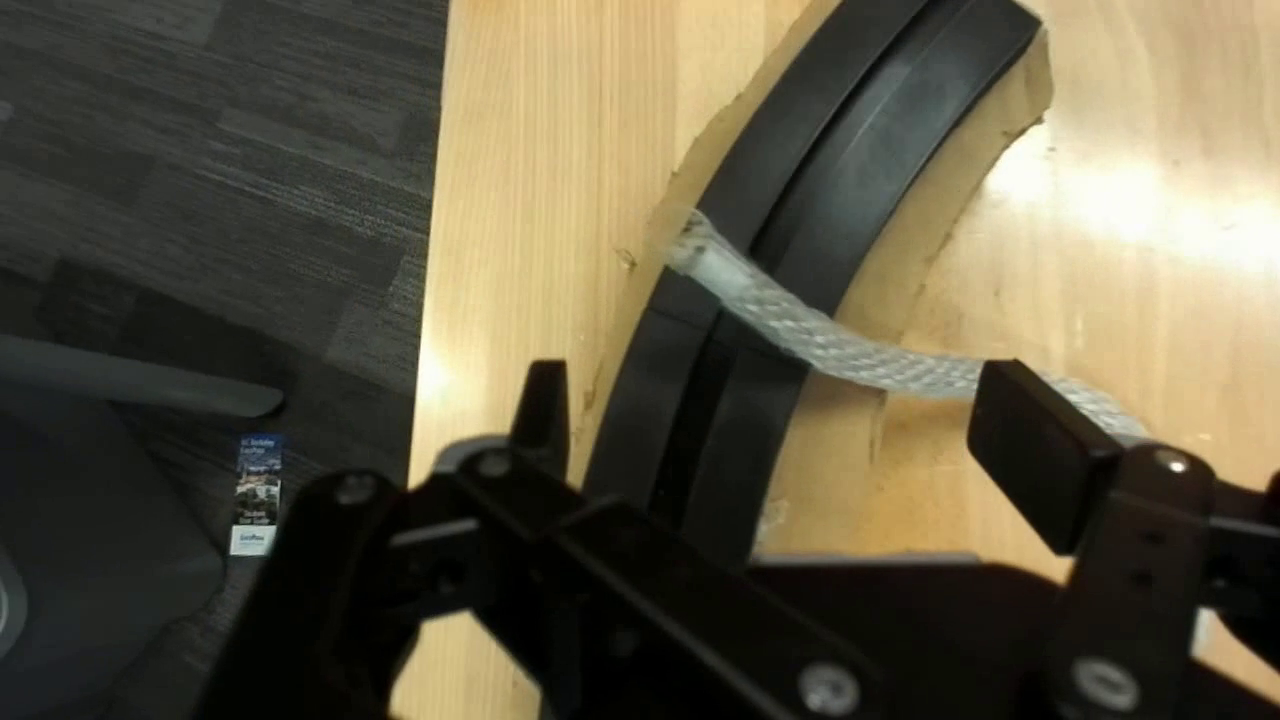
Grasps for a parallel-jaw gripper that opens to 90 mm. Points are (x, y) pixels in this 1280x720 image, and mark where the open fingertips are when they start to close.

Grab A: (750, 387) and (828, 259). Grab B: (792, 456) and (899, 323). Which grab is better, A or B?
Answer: A

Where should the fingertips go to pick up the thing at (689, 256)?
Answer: [[725, 346], [786, 258]]

